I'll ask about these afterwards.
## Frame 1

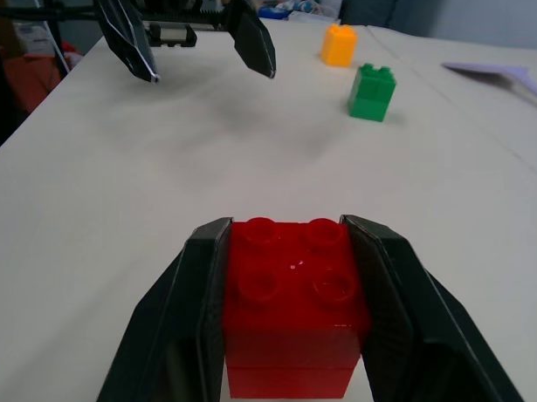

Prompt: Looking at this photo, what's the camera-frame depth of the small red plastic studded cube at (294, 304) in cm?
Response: 7.5 centimeters

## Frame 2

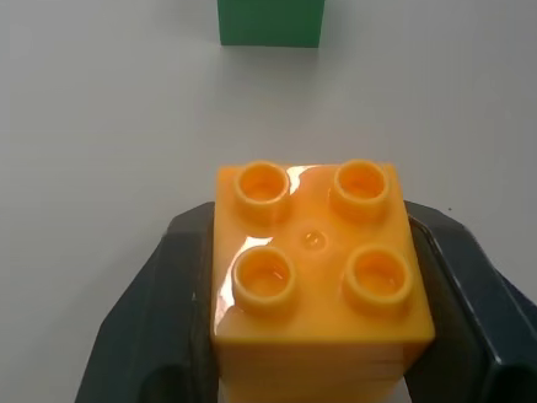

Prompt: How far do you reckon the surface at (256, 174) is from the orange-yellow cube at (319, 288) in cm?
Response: 2.1 centimeters

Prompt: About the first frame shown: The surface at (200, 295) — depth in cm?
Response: 6.1 centimeters

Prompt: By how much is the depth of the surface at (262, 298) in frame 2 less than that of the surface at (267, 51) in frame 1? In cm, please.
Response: 17.7 centimeters

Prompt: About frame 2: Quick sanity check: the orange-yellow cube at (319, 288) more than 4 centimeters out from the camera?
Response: Yes

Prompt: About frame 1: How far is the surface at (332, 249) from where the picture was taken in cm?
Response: 8.7 centimeters

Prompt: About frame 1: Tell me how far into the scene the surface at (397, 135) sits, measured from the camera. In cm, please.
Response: 30.4 centimeters

